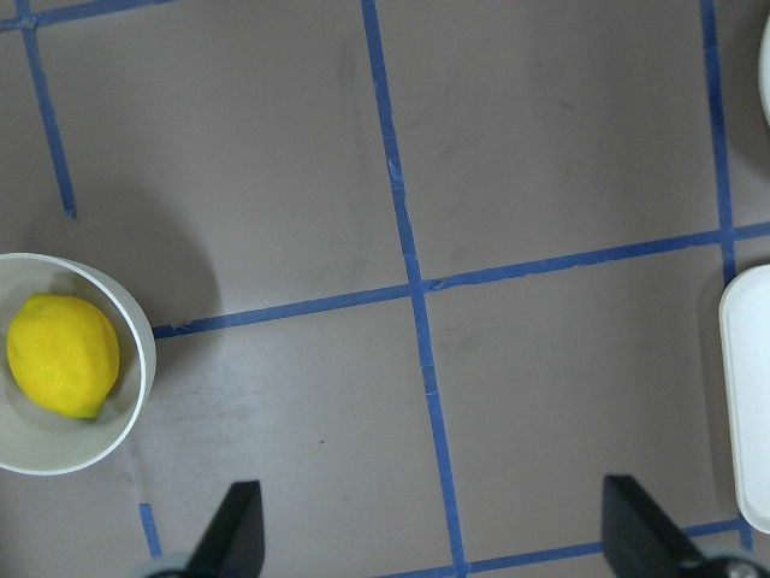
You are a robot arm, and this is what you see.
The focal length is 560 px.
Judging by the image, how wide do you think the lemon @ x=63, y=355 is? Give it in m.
0.081 meters.
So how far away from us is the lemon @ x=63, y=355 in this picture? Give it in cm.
37.7 centimeters.
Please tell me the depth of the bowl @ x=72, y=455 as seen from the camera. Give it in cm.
38.8 centimeters.
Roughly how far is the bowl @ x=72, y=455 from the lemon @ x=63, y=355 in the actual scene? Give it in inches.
2.8 inches.
